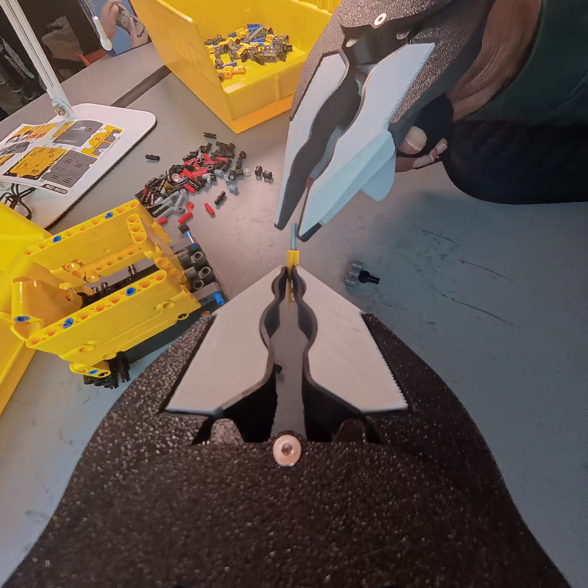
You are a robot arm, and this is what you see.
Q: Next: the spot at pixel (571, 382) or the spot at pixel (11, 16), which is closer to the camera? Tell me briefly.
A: the spot at pixel (571, 382)
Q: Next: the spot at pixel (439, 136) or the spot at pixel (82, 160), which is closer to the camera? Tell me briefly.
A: the spot at pixel (439, 136)
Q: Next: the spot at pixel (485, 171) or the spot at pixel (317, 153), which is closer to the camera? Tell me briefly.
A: the spot at pixel (317, 153)
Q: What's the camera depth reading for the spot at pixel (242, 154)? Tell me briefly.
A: About 27.8 centimetres from the camera.
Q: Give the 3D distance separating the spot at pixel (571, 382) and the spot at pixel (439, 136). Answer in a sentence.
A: They're about 17.1 centimetres apart.
